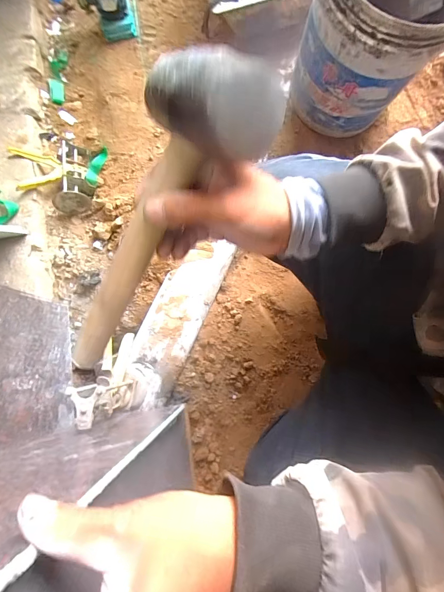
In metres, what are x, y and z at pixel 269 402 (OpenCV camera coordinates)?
(0.107, 0.236, 0.732)

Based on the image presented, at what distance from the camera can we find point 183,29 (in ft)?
3.147

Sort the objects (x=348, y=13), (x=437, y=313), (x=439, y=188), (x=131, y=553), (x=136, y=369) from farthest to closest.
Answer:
(x=136, y=369), (x=348, y=13), (x=437, y=313), (x=439, y=188), (x=131, y=553)

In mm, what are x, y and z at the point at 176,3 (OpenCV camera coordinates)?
(-142, -918, 964)

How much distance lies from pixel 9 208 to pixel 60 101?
387 millimetres

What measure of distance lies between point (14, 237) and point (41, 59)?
0.575 metres

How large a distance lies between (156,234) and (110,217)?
0.616 m

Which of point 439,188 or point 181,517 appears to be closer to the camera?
point 181,517

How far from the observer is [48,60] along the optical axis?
3.068 ft

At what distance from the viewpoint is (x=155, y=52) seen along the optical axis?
3.025 feet

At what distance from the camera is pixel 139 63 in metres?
0.917

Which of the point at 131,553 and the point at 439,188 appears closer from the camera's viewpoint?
the point at 131,553

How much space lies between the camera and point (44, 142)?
34.58 inches

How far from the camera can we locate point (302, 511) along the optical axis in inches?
8.51

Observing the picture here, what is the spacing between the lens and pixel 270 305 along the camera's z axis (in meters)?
0.769

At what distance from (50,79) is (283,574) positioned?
1.205m

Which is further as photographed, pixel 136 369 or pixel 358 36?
pixel 136 369

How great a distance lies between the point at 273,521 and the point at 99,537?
0.100 metres

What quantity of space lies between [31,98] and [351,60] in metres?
0.816

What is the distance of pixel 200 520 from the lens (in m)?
0.205

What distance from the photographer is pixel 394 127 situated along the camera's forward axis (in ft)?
2.739

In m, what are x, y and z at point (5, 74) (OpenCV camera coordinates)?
(-0.573, -0.589, 0.851)

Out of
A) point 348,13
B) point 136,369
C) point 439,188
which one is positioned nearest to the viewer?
point 439,188
